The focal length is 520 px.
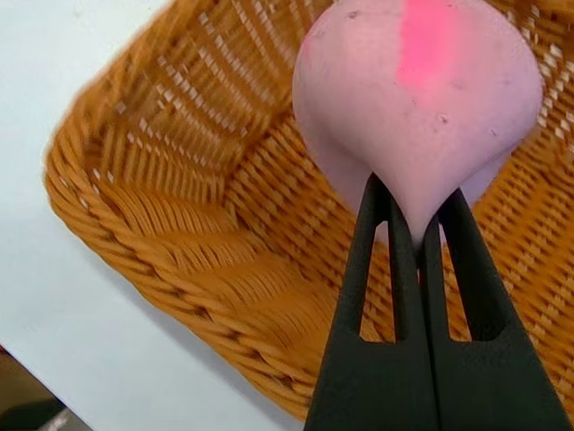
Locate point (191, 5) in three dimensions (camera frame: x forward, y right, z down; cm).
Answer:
(22.2, -3.9, -8.8)

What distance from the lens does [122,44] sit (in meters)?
0.310

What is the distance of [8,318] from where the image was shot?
265 millimetres

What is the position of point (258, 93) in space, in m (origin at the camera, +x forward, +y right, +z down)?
(0.269, -0.013, -0.063)

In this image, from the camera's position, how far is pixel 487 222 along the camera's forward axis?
25.1 cm

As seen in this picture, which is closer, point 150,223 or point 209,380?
point 150,223

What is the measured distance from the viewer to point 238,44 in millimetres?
250

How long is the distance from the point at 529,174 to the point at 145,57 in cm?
19.2

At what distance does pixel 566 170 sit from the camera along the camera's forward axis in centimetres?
24.6

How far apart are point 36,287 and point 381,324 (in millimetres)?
167

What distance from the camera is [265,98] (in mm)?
273

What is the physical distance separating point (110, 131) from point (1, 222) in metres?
0.101

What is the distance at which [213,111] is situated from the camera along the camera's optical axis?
0.256m

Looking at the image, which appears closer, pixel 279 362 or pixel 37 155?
pixel 279 362

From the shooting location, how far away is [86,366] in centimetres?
25.4

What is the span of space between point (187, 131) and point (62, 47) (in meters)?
0.117

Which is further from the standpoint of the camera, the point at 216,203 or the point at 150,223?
the point at 216,203
